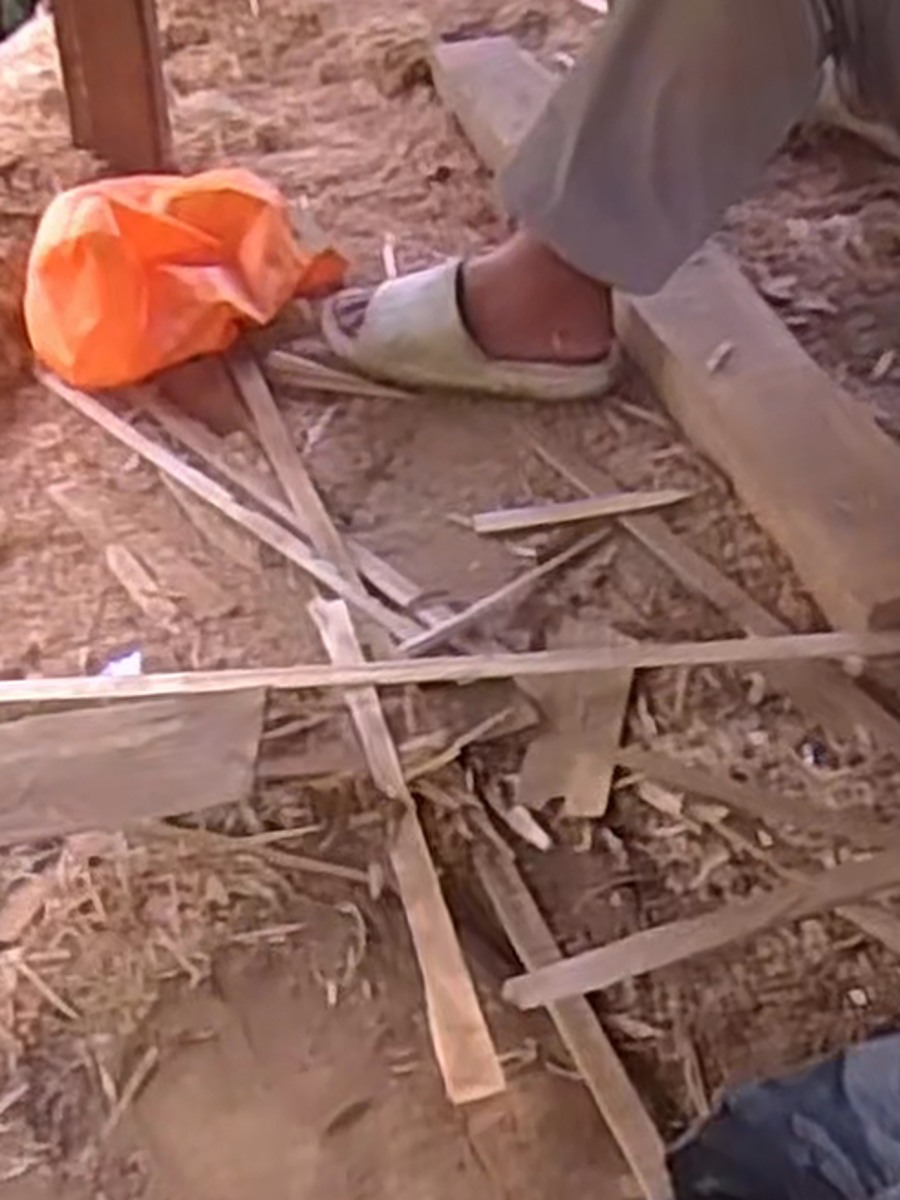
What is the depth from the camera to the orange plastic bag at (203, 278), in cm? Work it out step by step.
Opposite edges: (37, 361), (335, 249)
Actual span parallel to the image plane: about 32.2 cm
Span in the image = sqrt((335 - 37)^2 + (361 - 249)^2) = 318 px
Focal length: about 1430 px
Distance = focal length * actual span / span in the image = 1430 * 32.2 / 318 = 144.8 cm
